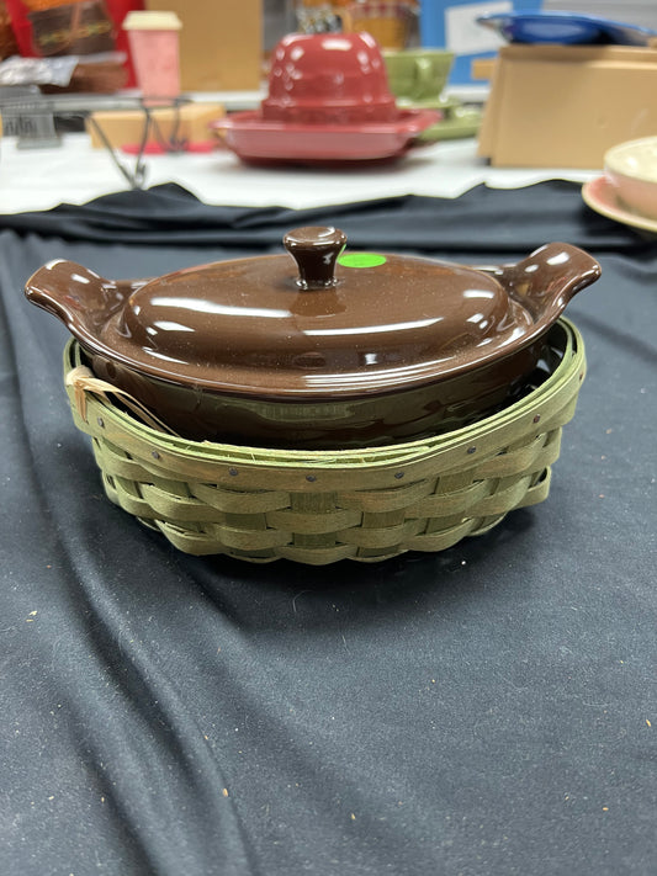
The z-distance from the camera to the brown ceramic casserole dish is 26.1 inches.
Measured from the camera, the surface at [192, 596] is 27.1 inches away.
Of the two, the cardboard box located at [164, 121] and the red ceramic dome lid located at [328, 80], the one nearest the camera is the red ceramic dome lid.
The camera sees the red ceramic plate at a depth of 46.9 inches.
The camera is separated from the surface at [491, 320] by 27.0 inches.
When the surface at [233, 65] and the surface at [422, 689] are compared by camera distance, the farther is the surface at [233, 65].
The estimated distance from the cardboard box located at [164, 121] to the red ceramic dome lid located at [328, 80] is 10.4 inches.
